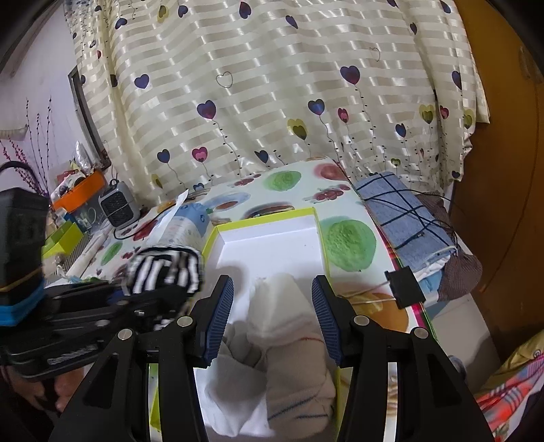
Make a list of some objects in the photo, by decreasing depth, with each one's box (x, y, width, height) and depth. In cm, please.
gray portable speaker: [98, 180, 42, 49]; 49.7 cm
blue plaid cloth: [355, 172, 100, 101]; 43.2 cm
beige folded sock: [266, 334, 70, 105]; 9.8 cm

